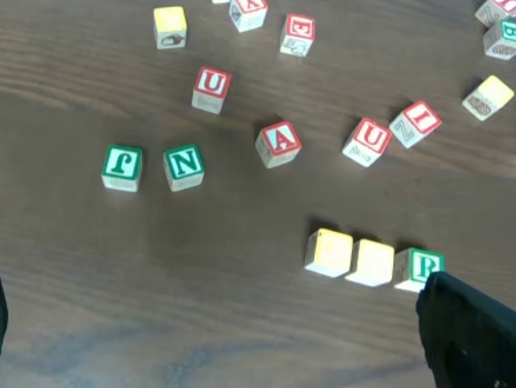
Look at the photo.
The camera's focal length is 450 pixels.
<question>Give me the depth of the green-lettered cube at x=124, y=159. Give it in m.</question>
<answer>I'd estimate 0.385 m.</answer>
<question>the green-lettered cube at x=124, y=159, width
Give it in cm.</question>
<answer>About 3.3 cm across.</answer>
